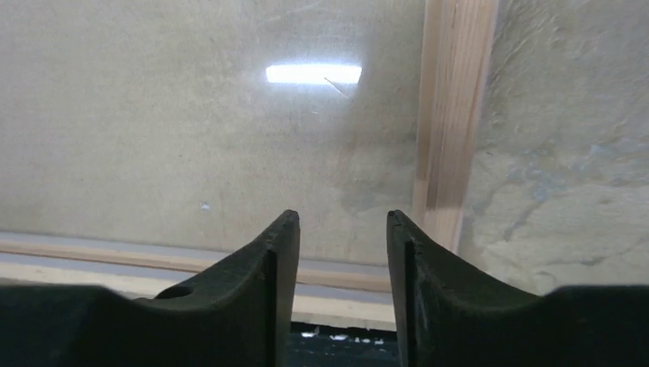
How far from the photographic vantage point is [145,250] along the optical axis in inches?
9.38

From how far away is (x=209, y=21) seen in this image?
147 millimetres

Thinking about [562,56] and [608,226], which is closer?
[562,56]

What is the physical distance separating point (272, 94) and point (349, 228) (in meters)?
0.076

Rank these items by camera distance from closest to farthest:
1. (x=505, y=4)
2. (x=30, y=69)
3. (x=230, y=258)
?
(x=230, y=258) → (x=505, y=4) → (x=30, y=69)

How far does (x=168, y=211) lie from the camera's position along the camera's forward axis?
0.709ft

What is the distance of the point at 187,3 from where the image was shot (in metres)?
0.145

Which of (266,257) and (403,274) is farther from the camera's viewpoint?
(403,274)

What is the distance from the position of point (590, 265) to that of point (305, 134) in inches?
5.80

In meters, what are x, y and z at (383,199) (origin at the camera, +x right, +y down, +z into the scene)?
(0.027, 0.007, 0.181)

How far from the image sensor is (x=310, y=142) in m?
0.170

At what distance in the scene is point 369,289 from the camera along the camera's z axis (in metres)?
0.207

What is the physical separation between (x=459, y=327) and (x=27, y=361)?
56 mm

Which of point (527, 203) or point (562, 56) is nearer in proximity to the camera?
point (562, 56)

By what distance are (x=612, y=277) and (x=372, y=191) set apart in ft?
0.406

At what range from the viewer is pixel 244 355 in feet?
0.263

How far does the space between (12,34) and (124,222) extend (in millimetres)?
105

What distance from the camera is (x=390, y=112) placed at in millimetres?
154

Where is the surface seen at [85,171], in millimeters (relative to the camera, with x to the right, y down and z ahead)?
(-123, -6, 210)

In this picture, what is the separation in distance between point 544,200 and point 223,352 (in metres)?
0.148

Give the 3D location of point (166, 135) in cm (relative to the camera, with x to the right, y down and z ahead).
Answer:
(-7.2, -2.2, 18.4)

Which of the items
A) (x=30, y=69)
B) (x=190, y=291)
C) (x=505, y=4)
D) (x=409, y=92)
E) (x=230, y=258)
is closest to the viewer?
(x=190, y=291)

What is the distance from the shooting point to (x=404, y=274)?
12.1cm
